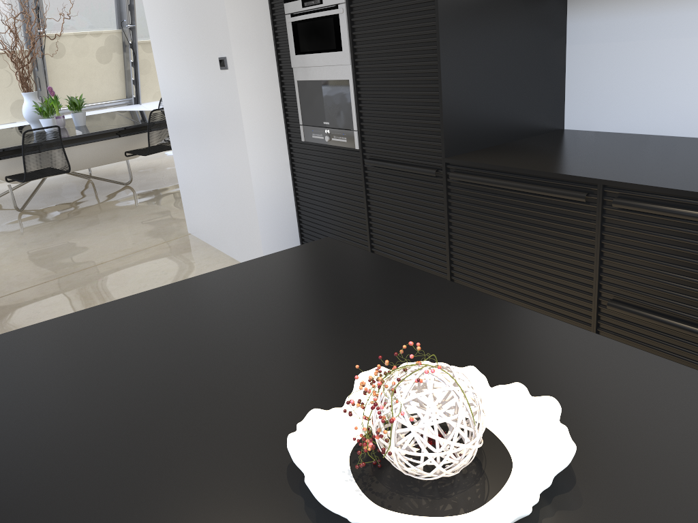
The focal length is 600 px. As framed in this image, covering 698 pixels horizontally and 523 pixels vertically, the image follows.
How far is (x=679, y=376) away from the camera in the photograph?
89 centimetres

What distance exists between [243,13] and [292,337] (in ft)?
9.17

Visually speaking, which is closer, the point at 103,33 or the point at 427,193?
the point at 427,193

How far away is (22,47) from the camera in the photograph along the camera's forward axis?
260 inches

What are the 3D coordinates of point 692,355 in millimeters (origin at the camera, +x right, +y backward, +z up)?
(1101, -1936, -302)

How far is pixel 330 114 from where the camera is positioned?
3.27 m

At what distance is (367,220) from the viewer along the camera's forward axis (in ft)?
10.7

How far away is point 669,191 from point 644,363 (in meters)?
1.11

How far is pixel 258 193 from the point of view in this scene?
3725 mm

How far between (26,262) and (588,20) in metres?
4.26

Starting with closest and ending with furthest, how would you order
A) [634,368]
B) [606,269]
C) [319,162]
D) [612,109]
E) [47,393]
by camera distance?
[634,368], [47,393], [606,269], [612,109], [319,162]

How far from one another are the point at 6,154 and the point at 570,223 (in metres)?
5.40

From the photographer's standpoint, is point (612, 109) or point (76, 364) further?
point (612, 109)

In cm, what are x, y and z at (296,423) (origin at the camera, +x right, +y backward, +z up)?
(-8, -88, -24)

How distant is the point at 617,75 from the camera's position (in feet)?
8.97

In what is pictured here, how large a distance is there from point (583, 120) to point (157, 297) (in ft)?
7.67

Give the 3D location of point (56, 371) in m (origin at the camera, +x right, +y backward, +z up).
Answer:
(-0.53, -1.10, -0.20)

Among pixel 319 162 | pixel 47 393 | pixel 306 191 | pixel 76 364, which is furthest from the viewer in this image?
pixel 306 191

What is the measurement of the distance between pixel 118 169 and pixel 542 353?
333 inches

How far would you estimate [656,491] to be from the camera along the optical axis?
69 centimetres

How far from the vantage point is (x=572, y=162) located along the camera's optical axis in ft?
7.56

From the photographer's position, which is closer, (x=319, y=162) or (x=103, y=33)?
(x=319, y=162)

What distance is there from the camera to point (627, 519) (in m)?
0.65
